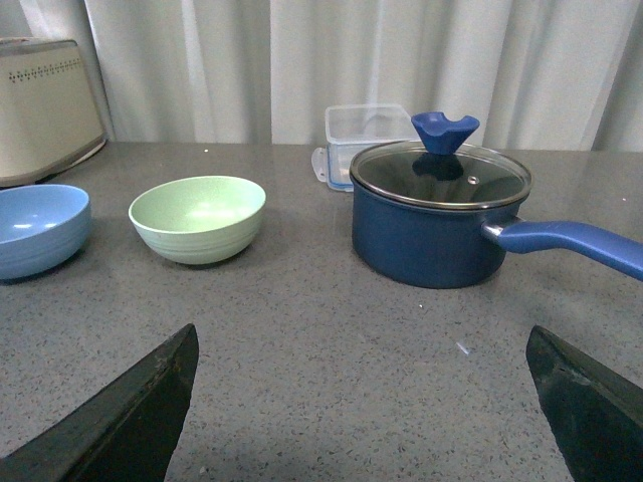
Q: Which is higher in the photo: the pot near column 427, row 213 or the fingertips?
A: the pot near column 427, row 213
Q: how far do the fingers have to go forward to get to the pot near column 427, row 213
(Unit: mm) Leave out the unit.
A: 222
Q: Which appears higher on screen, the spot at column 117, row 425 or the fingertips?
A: the fingertips
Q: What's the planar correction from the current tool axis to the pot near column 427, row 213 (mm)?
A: right: 78 / down: 72
